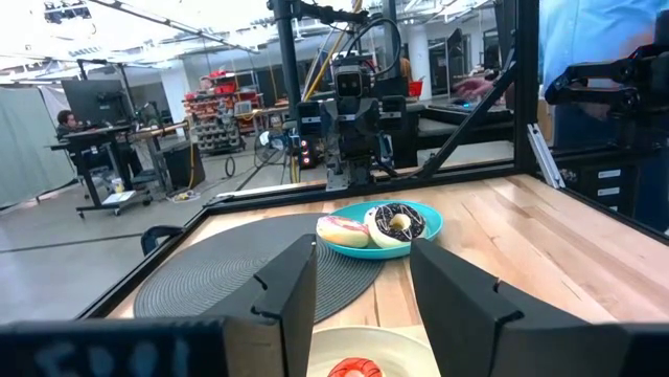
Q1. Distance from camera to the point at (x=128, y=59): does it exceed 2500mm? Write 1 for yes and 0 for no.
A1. 1

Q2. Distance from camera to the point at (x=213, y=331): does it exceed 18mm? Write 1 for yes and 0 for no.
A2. 1

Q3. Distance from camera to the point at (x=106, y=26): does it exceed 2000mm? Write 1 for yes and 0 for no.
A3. 1

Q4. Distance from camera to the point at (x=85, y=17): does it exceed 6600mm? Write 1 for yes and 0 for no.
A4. 0

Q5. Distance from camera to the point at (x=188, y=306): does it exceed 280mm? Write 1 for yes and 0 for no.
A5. 1

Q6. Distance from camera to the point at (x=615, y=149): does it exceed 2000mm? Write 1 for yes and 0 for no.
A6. 0

